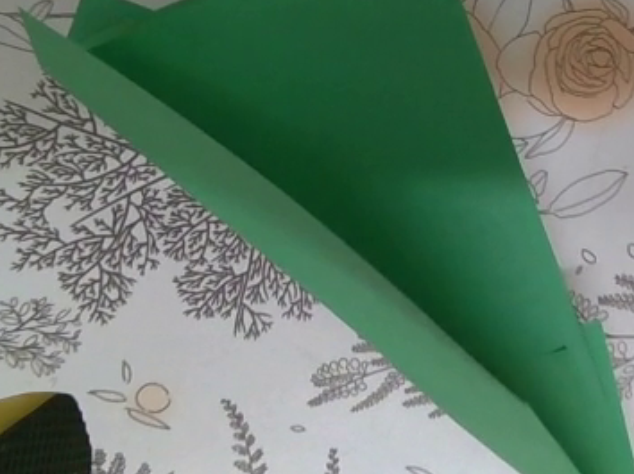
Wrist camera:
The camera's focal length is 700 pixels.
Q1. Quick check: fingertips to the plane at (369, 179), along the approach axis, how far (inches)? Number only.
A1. 2.4

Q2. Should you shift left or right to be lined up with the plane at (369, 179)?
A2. left

